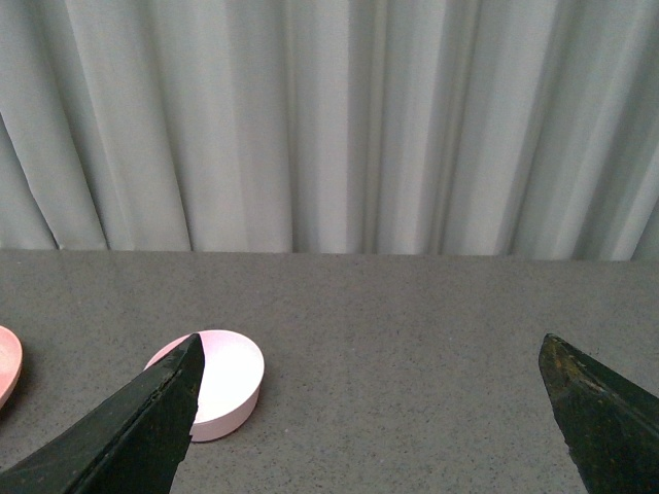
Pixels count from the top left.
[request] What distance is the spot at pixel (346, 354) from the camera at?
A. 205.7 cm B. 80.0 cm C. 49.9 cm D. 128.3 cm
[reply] C
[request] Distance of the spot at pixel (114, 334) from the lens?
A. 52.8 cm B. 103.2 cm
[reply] A
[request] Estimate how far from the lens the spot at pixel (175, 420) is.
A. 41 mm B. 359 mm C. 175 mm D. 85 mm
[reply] D
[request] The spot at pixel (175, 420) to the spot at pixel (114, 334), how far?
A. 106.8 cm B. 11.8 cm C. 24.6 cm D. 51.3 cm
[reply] D
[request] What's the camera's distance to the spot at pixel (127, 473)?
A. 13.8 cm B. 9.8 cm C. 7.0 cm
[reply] C
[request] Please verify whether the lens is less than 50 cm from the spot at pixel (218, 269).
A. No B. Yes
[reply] A
